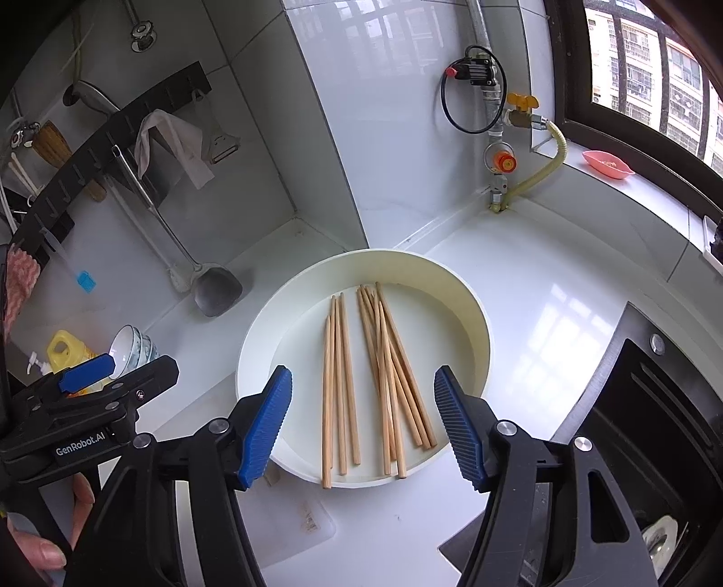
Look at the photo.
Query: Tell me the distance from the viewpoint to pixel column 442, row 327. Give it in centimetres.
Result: 33.2 cm
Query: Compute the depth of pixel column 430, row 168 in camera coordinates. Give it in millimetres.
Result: 369 mm
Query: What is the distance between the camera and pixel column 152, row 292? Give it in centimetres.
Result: 45.1 cm
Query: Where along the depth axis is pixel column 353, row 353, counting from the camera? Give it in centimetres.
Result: 34.1 cm
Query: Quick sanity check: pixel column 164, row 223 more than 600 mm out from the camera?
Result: No
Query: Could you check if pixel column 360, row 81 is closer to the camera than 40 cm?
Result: Yes
